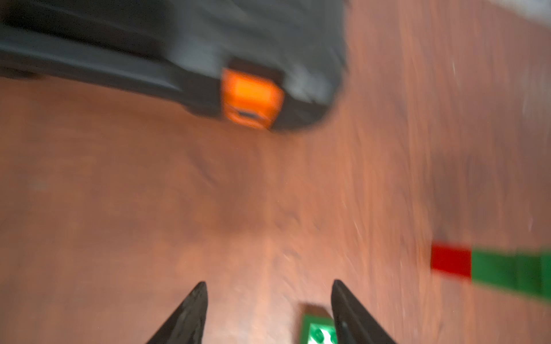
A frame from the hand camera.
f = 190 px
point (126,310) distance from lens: 153 mm.
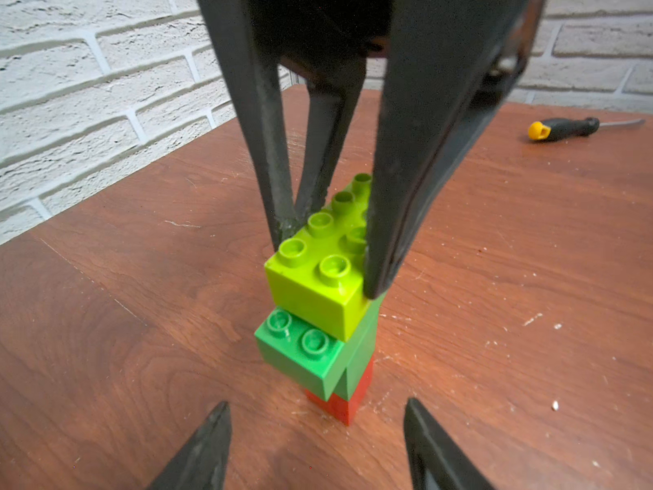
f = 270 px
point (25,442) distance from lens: 173 mm.
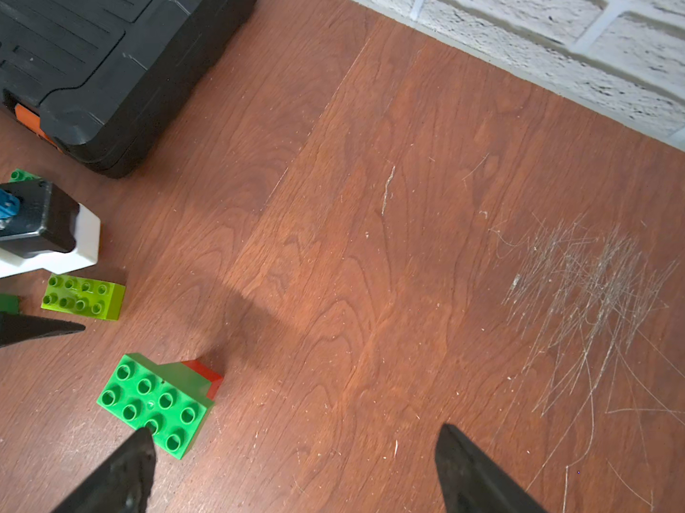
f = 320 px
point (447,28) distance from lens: 383 mm.
